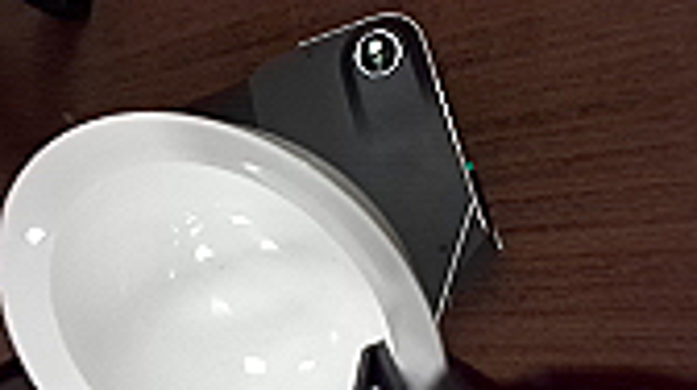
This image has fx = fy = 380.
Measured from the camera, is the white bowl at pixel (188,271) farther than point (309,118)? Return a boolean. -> False
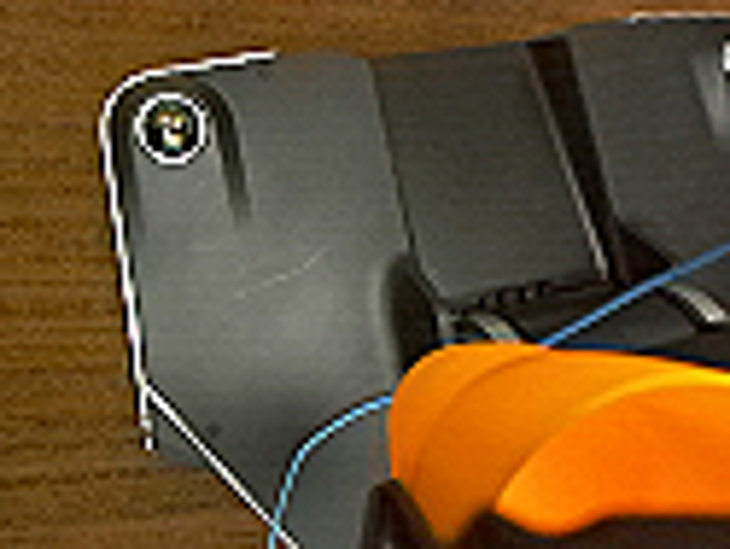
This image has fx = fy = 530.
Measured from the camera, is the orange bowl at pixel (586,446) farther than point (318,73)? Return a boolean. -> False
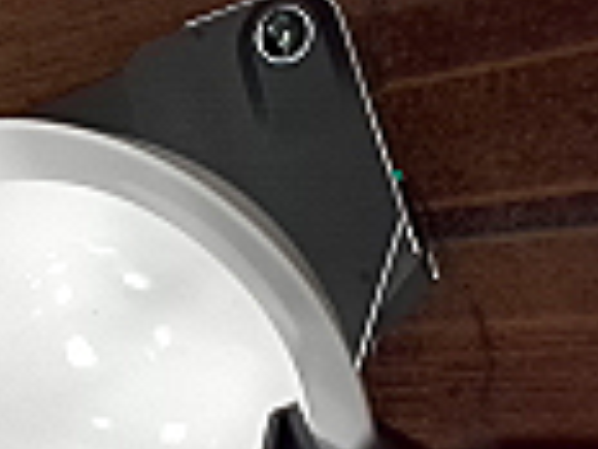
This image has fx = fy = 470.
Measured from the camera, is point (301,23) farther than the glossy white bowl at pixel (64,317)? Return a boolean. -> True
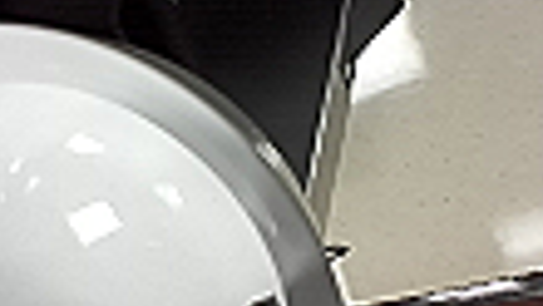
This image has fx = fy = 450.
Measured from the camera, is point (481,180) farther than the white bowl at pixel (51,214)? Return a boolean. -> True
